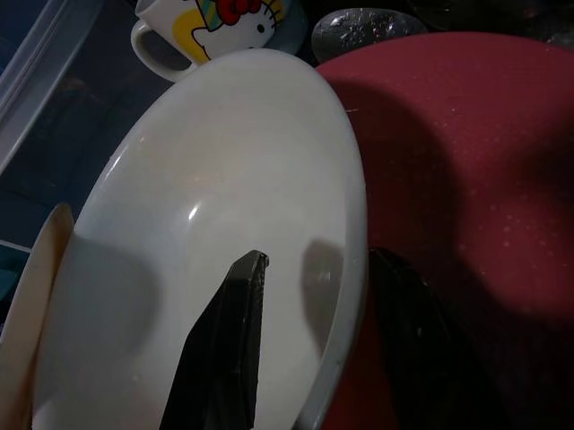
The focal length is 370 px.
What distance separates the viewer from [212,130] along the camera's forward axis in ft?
0.558

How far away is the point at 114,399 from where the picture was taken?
15.8 cm

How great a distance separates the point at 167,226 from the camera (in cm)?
19.5

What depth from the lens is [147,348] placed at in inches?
6.85

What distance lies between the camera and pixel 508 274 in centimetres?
10.0

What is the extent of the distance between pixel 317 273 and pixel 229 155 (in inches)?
2.88

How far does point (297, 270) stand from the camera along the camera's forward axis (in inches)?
5.66

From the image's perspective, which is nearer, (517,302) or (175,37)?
(517,302)

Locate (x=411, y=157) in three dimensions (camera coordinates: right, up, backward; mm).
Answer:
(43, 20, -131)

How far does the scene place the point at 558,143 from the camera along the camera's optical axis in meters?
0.102

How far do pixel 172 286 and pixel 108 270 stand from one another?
34 mm

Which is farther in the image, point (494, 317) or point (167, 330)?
point (167, 330)

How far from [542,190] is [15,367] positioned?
0.203 m

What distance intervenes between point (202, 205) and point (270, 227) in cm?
4.8

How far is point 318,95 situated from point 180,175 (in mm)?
108

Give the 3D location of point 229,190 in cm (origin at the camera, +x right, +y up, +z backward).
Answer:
(-3.0, 1.1, -18.0)

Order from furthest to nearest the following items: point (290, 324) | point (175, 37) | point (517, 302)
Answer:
point (175, 37)
point (290, 324)
point (517, 302)

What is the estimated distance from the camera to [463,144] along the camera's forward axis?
4.70 inches

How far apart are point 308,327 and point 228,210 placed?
7.5cm

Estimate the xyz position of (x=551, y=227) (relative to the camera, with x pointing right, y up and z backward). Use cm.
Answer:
(6.9, -0.4, -9.7)

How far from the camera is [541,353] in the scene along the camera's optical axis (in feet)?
0.295

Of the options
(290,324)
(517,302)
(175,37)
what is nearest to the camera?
(517,302)

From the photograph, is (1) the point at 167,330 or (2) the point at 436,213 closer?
(2) the point at 436,213
